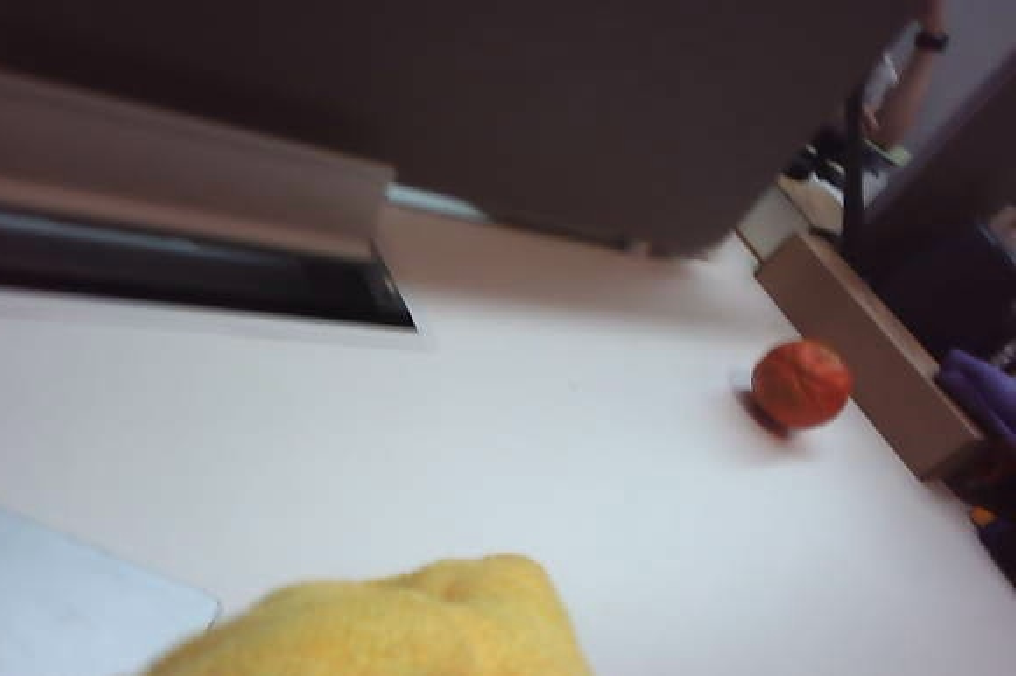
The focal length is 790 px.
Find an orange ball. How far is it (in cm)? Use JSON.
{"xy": [799, 384], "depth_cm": 67.8}
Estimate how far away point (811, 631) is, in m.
0.535
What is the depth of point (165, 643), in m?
0.299
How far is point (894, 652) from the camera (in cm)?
56.4
